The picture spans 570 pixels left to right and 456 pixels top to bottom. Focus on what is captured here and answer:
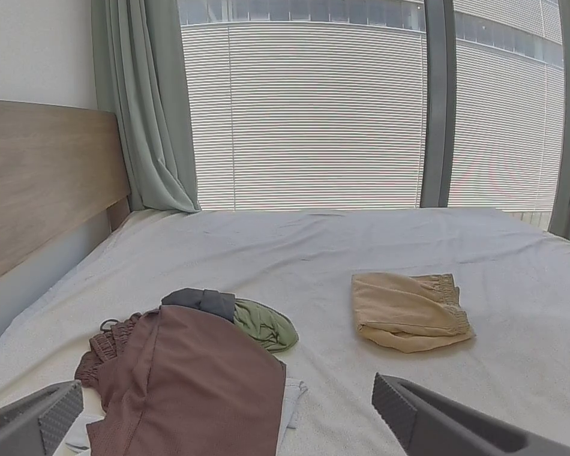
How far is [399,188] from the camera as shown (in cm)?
174.7

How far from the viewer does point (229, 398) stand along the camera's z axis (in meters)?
0.37

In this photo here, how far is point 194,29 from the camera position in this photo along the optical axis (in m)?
1.29

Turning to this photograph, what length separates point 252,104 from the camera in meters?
1.45

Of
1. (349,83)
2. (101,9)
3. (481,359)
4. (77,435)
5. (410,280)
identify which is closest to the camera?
(77,435)

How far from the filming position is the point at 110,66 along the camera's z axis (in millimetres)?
1118

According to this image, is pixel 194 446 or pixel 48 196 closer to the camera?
pixel 194 446

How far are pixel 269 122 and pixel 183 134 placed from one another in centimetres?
42.7

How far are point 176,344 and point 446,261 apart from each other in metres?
0.83

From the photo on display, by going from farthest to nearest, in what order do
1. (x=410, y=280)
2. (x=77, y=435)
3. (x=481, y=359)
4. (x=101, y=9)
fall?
(x=101, y=9) → (x=410, y=280) → (x=481, y=359) → (x=77, y=435)

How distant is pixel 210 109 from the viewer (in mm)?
1409

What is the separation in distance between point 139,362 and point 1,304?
1.424 feet

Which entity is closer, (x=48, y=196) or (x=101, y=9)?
(x=48, y=196)

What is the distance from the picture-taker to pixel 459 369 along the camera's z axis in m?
0.49

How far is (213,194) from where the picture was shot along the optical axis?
1.52 meters

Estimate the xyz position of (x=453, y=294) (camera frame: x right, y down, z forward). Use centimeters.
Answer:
(36.7, 14.1, 64.2)

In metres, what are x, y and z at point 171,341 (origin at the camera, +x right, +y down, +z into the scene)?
(-0.170, 0.177, 0.439)

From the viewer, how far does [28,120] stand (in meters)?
0.61

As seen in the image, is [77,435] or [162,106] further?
[162,106]

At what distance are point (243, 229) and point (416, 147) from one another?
113.7 centimetres

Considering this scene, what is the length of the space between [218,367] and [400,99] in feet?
5.43

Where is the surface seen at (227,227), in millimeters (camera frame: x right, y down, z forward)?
(-221, -4, 1198)

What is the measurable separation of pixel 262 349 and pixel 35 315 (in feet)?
1.59
